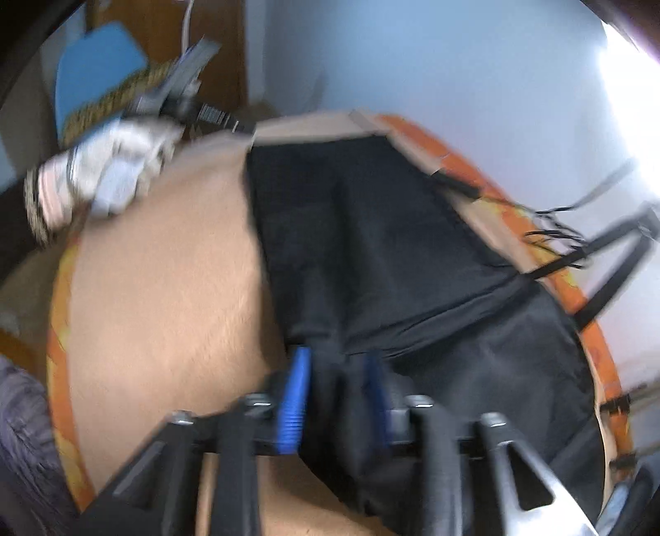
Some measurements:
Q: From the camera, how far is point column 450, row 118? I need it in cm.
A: Approximately 36.6 cm.
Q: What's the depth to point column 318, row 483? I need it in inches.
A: Approximately 4.8 in.
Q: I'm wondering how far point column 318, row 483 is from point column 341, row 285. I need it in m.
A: Approximately 0.130 m.
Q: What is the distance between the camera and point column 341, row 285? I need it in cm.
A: Approximately 16.9 cm.
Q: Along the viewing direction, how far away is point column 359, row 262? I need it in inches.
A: Approximately 6.8 in.
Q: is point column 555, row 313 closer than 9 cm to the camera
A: No.
